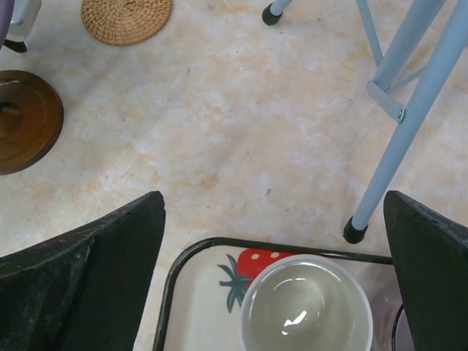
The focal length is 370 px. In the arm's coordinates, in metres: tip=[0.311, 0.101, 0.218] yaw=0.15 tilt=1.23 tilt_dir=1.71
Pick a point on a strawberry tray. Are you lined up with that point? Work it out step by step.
Strawberry tray: at (217, 266)
Spot straight below the gripper: (268, 249)
Error right in the image: about -0.046 m
Error up in the image: about -0.014 m
Image right, in the arm's axes = (cos(yaw), sin(yaw)) = (cos(0.15), sin(0.15)) = (0.989, 0.149)
Image up, in the arm's axes = (-sin(yaw), cos(yaw)) = (-0.149, 0.989)
Move = error right * image right + error up * image up = -0.046 * (0.989, 0.149) + (-0.014) * (-0.149, 0.989) = (-0.043, -0.021) m
Target = tip + move = (0.311, 0.101) + (-0.043, -0.021) = (0.268, 0.080) m
Distance to move = sqrt((-0.043)^2 + (-0.021)^2) = 0.048 m
Lined up (within 0.02 m)? 0.048 >= 0.02, so no
